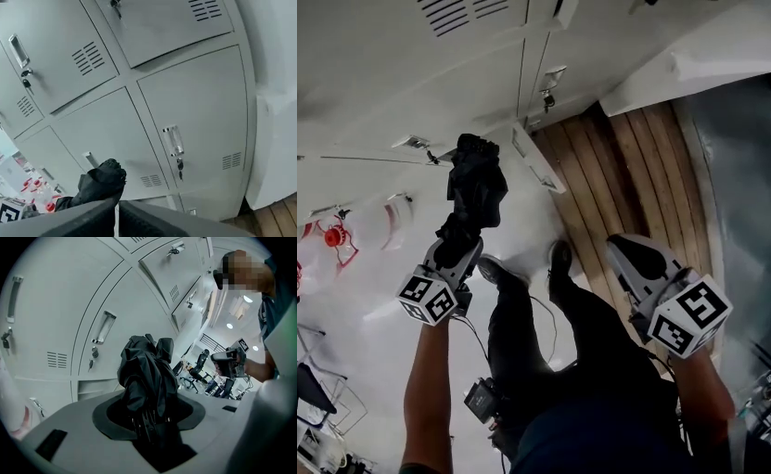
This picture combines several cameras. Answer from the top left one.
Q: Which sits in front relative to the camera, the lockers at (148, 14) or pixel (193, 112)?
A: lockers at (148, 14)
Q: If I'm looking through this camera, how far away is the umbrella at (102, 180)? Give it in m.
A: 0.255
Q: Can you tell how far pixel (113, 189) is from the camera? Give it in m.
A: 0.275
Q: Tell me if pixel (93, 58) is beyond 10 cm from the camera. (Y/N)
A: Y
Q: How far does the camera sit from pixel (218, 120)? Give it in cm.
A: 39.2
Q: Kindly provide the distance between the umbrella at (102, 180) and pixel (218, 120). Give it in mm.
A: 362
